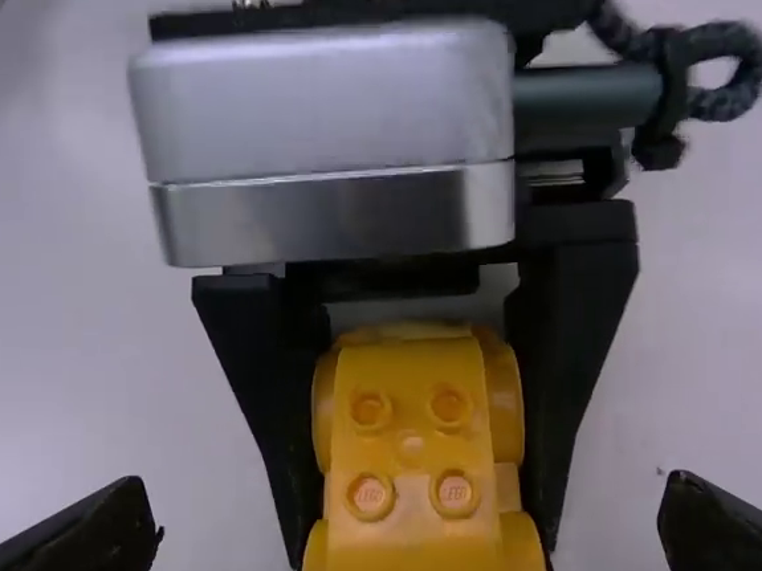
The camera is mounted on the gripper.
please estimate depth for the studded yellow block at (423, 539)
=> 3.9 in
lateral/vertical alignment correction for the studded yellow block at (423, 539)
=> 0.1 in to the right; 0.4 in down
